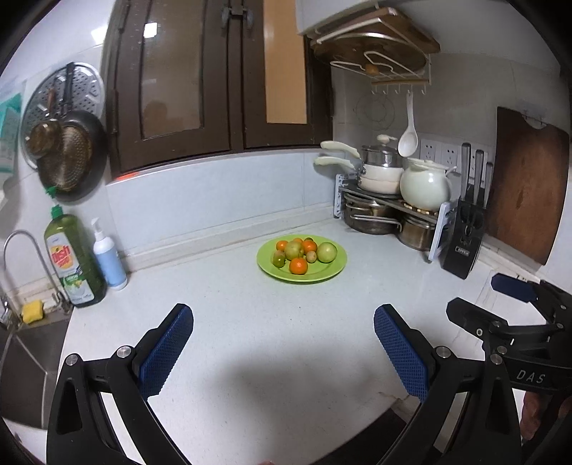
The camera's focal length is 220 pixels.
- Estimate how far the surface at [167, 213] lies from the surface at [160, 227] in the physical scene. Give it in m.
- 0.045 meters
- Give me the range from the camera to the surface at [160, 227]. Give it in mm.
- 529 millimeters
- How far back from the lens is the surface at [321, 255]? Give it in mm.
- 515 millimeters
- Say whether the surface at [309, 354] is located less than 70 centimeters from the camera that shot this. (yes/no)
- yes
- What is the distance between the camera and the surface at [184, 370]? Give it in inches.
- 10.7 inches
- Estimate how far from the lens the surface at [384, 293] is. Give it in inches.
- 16.7 inches
